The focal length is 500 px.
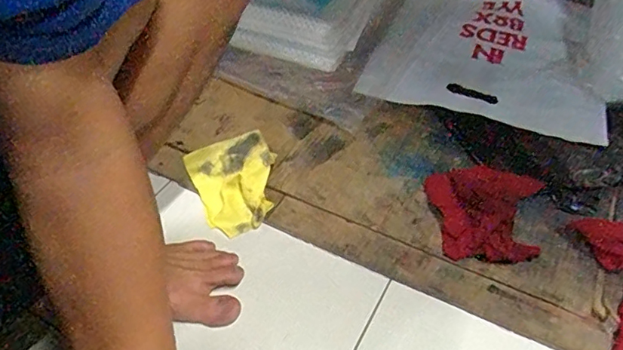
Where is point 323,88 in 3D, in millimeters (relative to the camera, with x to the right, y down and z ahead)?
(17, -128, 749)

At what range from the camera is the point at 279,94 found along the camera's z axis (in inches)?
28.97

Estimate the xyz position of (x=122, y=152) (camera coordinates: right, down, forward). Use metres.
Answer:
(-0.116, -0.014, 0.310)

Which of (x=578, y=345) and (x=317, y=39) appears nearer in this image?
(x=578, y=345)

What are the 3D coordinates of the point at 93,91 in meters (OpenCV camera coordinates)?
(-0.129, -0.049, 0.298)

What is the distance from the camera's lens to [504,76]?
821 mm

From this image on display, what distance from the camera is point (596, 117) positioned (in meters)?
0.721

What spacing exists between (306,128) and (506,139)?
0.875ft

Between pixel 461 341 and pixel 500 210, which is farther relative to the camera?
pixel 500 210

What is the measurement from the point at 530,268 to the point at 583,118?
0.972ft

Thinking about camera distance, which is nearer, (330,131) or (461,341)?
(461,341)

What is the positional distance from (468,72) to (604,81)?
20.9 centimetres

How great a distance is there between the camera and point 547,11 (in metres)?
0.896

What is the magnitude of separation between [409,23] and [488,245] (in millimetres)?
594

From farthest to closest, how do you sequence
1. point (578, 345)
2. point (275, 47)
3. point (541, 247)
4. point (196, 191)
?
point (275, 47)
point (196, 191)
point (541, 247)
point (578, 345)

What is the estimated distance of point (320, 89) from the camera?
2.457 ft

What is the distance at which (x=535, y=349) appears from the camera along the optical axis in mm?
489

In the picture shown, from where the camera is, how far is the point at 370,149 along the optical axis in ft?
2.213

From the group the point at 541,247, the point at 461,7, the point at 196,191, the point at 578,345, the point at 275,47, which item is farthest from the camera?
the point at 461,7

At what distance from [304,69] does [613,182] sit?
44.8cm

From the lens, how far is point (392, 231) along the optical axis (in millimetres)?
575

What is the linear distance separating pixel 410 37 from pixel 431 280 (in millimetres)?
613

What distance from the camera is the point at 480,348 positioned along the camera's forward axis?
487mm
